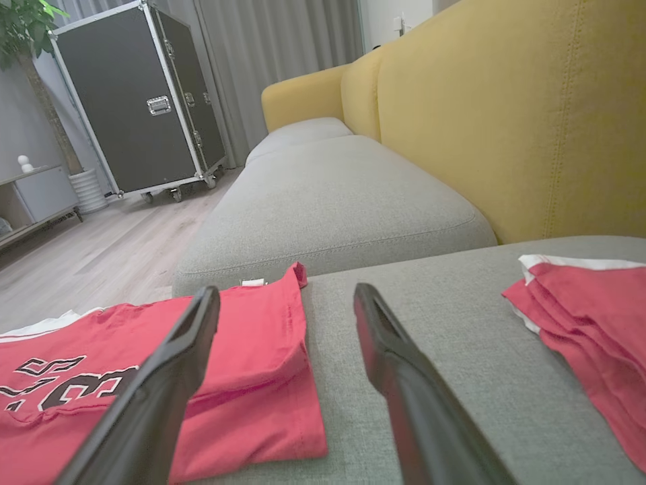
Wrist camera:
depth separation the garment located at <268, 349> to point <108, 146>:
208 cm
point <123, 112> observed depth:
225 cm
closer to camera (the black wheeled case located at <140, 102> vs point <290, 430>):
point <290, 430>
